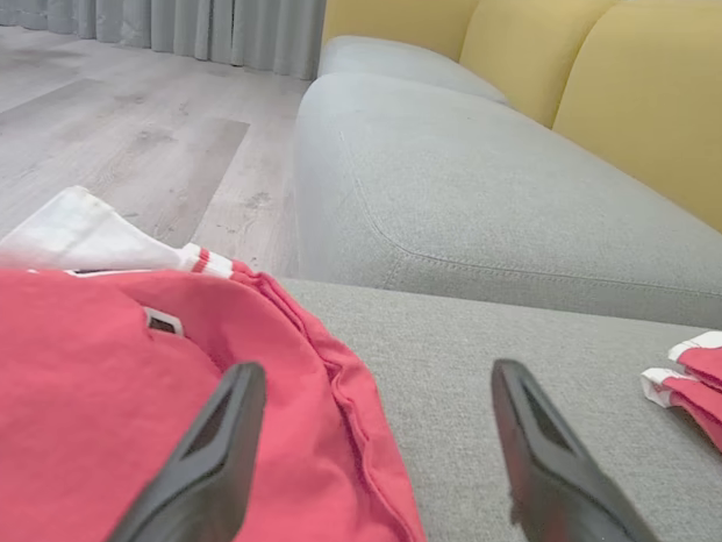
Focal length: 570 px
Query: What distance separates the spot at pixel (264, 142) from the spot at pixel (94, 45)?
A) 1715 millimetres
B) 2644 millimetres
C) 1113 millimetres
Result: A
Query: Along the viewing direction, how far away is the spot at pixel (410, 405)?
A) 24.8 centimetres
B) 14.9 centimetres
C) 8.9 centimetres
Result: A
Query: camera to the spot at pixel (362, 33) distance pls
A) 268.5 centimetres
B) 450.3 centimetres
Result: A
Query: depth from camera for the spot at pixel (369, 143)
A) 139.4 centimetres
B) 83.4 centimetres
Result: B
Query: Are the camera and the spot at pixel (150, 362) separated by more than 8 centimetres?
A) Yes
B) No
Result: A
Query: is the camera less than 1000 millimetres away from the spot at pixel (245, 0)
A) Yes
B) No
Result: B
